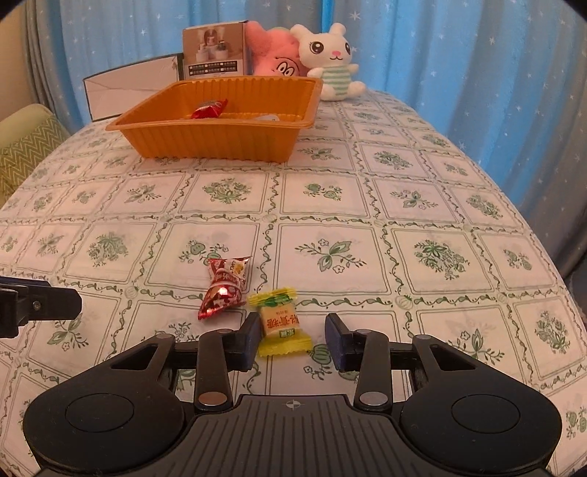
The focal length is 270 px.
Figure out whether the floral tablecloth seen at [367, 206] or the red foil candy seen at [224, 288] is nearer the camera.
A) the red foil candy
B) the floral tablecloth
A

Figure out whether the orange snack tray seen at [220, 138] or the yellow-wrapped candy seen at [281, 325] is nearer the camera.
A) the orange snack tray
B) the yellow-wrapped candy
B

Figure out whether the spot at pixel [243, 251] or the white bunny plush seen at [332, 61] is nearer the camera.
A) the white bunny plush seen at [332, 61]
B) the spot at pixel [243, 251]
B

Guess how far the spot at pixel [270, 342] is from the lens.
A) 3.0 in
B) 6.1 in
B

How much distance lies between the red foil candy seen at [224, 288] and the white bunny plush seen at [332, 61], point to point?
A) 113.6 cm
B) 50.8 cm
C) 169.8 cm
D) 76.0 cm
B

